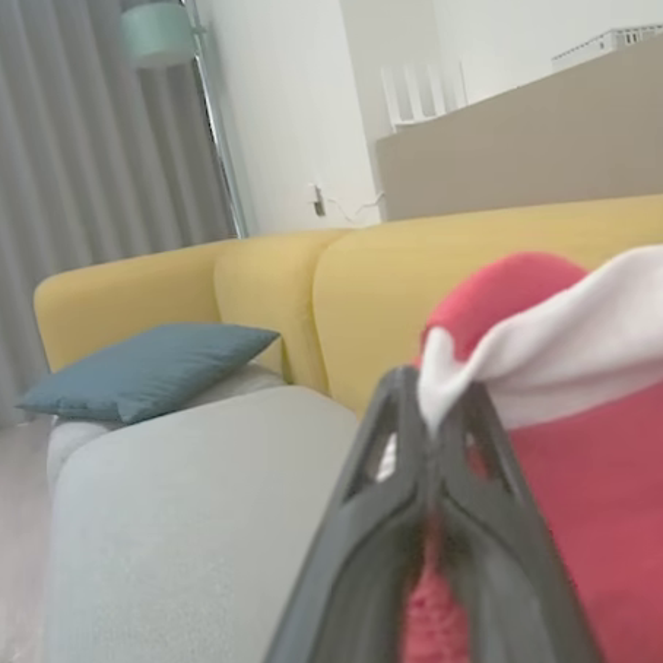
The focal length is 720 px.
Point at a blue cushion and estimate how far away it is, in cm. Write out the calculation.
Location: (149, 368)
Opposite edges: (52, 414), (266, 329)
Size in pixels = sqrt((266 - 52)^2 + (414 - 329)^2) = 230 px
Real size ≈ 53.9 cm
Depth = focal length * real size / size in pixels = 720 * 53.9 / 230 = 168.7 cm
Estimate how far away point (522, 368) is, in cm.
10.2
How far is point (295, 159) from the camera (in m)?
2.55
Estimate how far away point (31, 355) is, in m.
3.37
